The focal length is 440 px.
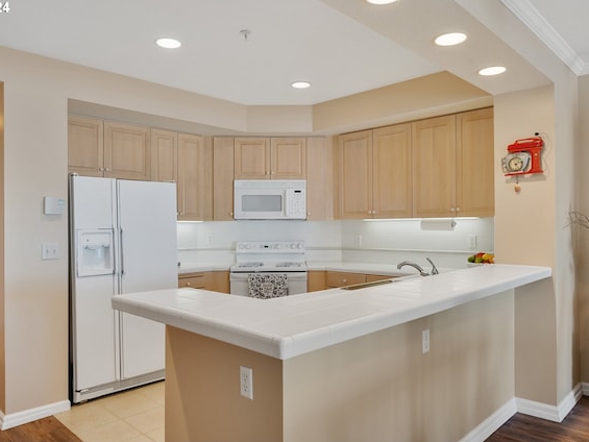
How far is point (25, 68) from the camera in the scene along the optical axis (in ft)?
9.87

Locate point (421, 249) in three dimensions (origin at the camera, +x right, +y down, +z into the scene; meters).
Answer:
(1.28, 0.29, 4.42)

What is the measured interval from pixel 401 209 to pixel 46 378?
10.6 ft

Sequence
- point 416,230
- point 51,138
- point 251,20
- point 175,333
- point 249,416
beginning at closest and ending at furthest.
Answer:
point 249,416 < point 175,333 < point 251,20 < point 51,138 < point 416,230

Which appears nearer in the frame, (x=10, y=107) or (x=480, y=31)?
(x=480, y=31)

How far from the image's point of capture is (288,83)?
3.77 meters

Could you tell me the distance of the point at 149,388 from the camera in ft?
11.6

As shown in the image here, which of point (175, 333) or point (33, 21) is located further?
point (33, 21)

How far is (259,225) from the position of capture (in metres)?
5.07

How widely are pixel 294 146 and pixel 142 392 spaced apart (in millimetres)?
2760

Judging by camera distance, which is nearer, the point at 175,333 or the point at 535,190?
the point at 175,333

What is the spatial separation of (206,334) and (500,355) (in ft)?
7.52

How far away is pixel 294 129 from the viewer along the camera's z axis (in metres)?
4.54

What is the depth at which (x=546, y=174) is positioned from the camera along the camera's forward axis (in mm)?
2918

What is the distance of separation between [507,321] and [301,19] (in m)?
2.38

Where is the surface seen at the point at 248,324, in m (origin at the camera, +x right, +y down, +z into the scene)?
(-0.14, 0.32, 1.34)

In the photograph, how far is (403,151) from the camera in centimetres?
420

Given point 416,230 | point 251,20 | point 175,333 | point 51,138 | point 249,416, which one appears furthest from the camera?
point 416,230

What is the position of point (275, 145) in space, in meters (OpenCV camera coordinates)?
(-0.20, -0.81, 4.71)

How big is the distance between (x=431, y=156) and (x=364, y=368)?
2.65m

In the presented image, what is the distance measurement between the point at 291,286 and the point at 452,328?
2.23 m

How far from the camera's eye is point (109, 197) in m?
3.40

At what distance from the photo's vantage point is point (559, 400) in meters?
2.92
